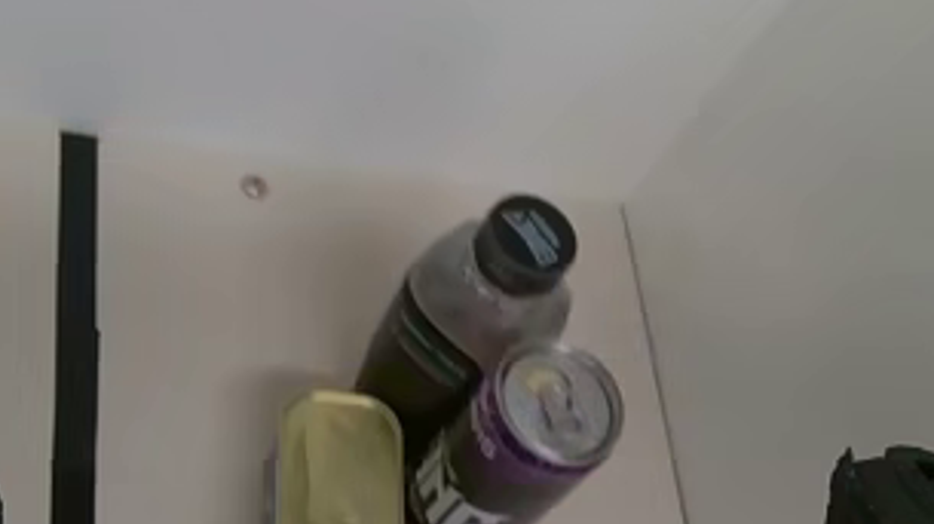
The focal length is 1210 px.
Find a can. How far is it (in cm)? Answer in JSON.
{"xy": [540, 424], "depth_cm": 45.8}
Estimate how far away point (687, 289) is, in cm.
66.7
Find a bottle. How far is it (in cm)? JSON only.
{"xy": [485, 289], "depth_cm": 48.7}
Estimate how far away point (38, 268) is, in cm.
57.2
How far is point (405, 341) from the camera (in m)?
0.518
